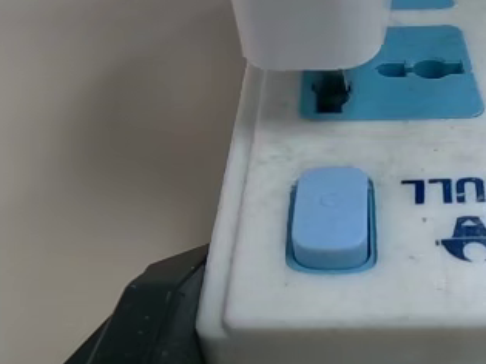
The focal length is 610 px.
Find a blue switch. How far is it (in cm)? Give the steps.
Location: (332, 219)
Opposite edges: (289, 219), (372, 219)
Span in pixels = 372 − 289 = 83 px
Actual span ≈ 1.2 cm
Depth = focal length × actual span / span in pixels = 610 × 1.2 / 83 = 8.8 cm
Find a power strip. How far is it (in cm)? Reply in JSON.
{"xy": [411, 232], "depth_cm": 8.8}
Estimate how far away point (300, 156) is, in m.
0.10
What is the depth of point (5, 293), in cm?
12.0
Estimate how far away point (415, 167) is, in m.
0.10
